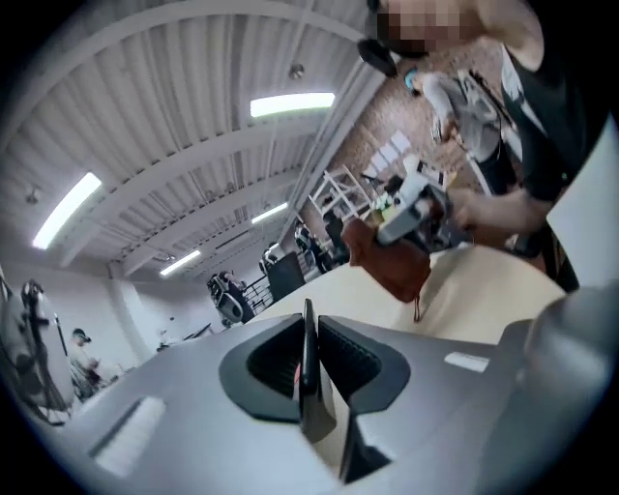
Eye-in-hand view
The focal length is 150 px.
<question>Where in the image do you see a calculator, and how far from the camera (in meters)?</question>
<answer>This image doesn't seem to have a calculator in it.</answer>
<question>Judging from the image, how far is the spot at pixel 239,131 from the spot at pixel 304,179? Tell me briefly.</question>
<answer>About 2.41 m, straight-line.</answer>
